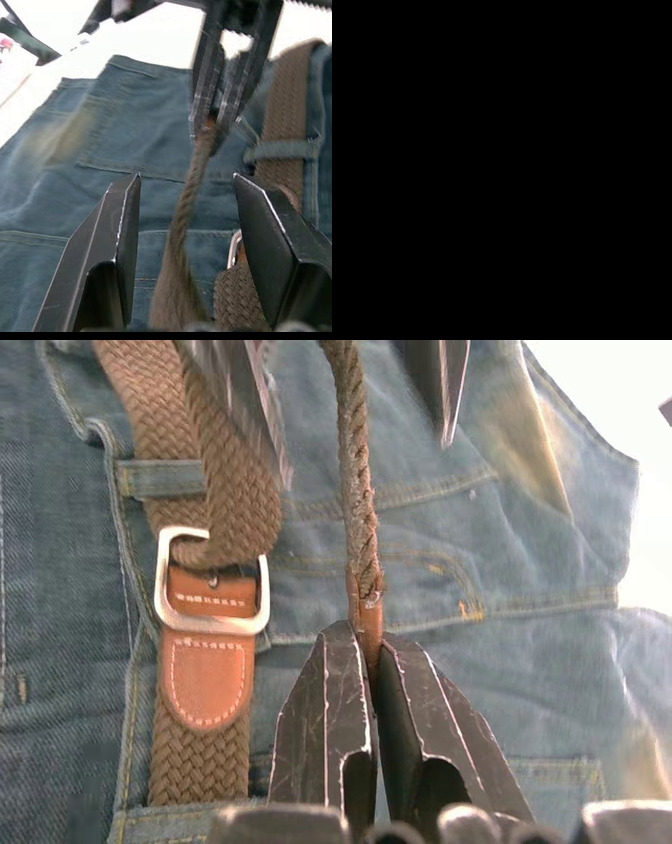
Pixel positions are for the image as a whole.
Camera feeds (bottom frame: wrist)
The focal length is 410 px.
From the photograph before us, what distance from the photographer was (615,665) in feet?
0.795

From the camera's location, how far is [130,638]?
14.6 centimetres

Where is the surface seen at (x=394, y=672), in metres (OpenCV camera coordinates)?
(0.011, 0.016, 0.077)

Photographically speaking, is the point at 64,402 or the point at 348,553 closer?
the point at 348,553

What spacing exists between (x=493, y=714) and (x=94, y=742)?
0.577 feet

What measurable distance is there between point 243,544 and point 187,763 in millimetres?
75

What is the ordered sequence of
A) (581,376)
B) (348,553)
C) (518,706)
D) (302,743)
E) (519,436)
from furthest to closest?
(581,376) → (519,436) → (518,706) → (348,553) → (302,743)

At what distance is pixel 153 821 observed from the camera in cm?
12.2

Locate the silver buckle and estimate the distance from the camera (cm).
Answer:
[213,580], 15.2 cm

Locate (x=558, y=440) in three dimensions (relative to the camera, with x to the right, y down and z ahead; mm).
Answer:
(177, -119, 323)

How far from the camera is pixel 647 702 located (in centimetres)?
25.9

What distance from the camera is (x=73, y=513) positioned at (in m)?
0.155

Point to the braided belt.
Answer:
(216, 477)

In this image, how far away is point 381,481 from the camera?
0.227 metres

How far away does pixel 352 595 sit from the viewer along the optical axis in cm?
9.2

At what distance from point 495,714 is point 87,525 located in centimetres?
20.4

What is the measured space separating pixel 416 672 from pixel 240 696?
0.285 feet

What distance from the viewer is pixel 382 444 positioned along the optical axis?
0.776 feet

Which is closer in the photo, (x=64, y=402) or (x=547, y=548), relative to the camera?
(x=64, y=402)
